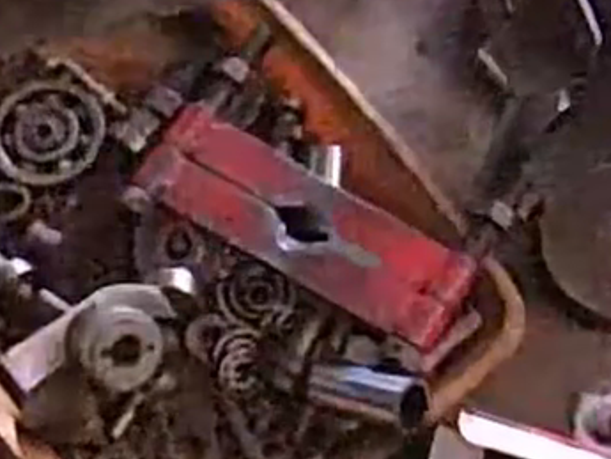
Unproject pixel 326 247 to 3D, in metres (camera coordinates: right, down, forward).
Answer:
(0.012, 0.010, 0.689)

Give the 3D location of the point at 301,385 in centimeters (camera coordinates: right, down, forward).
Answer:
(-0.2, 8.9, 68.9)

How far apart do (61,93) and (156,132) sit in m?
0.076

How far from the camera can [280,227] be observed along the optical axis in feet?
2.283

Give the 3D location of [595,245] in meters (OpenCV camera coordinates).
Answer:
(0.175, 0.010, 0.726)

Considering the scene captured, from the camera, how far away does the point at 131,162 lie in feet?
2.389

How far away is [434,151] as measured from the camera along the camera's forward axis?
0.796 meters

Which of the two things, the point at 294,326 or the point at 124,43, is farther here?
the point at 124,43

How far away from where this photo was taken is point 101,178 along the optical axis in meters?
0.728

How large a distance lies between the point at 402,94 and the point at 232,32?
122 mm

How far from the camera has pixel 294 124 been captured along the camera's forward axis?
2.469 feet

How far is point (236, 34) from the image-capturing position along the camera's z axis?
30.03 inches

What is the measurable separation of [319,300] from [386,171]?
9.2 centimetres

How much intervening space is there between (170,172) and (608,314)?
0.276 metres

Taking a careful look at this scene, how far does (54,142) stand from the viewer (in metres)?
0.745

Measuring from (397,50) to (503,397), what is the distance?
0.777 feet

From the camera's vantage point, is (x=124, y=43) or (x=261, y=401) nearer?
(x=261, y=401)

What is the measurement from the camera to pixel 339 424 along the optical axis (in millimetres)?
684

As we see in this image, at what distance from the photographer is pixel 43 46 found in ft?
2.520

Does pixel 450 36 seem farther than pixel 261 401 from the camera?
Yes

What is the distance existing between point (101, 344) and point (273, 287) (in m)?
0.106
